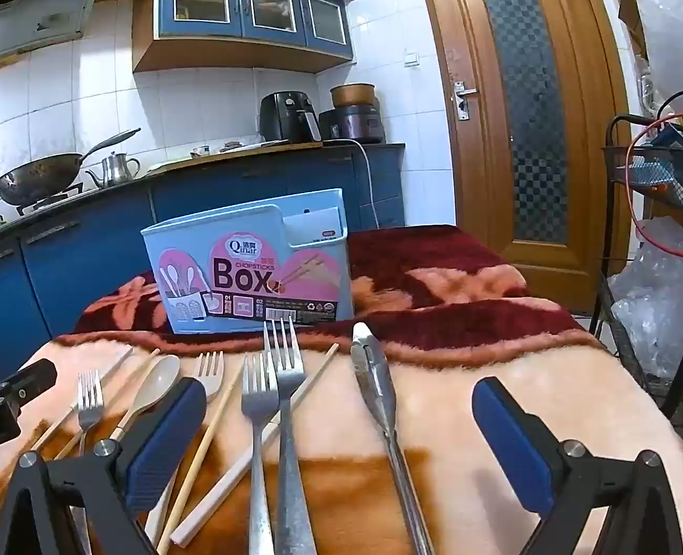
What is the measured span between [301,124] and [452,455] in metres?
1.38

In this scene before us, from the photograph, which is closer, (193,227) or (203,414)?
(203,414)

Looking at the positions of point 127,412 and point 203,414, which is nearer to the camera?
point 203,414

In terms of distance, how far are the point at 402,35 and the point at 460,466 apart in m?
1.78

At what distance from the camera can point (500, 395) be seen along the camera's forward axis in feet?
0.29

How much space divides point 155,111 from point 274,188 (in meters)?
0.70

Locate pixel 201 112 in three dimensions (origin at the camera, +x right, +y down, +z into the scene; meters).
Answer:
(-0.631, -0.754, 1.230)

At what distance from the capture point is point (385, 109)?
153.2cm

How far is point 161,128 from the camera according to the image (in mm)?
1111

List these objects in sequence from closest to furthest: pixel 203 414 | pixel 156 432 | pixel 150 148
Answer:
pixel 156 432 < pixel 203 414 < pixel 150 148

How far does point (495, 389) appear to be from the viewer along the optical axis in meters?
0.09

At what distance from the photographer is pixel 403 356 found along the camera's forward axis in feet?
0.70

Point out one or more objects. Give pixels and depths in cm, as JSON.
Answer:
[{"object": "blanket-covered table", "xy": [574, 395], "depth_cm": 14.3}, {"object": "knife", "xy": [384, 401], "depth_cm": 16.7}, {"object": "beige spoon", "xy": [154, 385], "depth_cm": 19.8}, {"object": "beige fork", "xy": [210, 374], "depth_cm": 21.4}]

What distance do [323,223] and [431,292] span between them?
0.419 feet

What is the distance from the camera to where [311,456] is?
143 mm

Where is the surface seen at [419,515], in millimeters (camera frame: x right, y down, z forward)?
(31, 94, 100)

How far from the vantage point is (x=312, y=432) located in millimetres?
159

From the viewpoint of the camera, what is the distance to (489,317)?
0.24m
